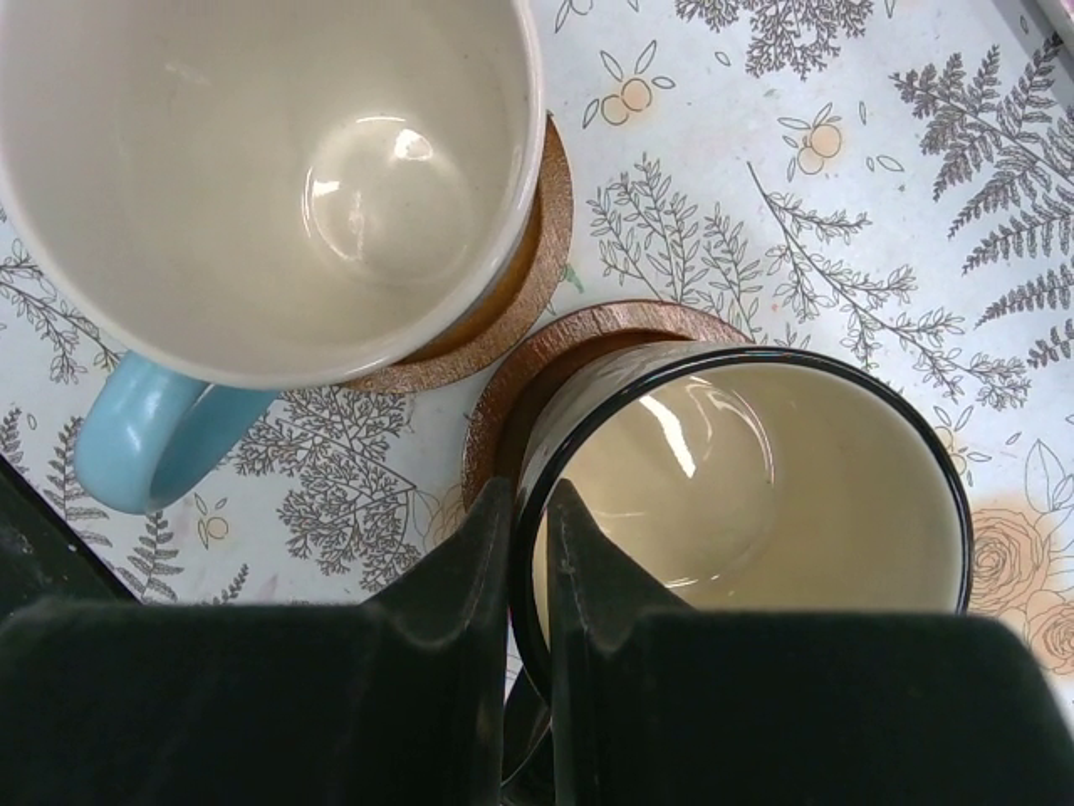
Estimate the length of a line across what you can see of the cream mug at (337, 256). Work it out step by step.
Actual size ~ 7.0 cm
Edge pixels: (36, 256), (509, 256)
Apparent size = 509 - 36 = 473 px
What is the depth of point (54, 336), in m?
0.208
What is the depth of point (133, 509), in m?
0.117
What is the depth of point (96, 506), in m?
0.216
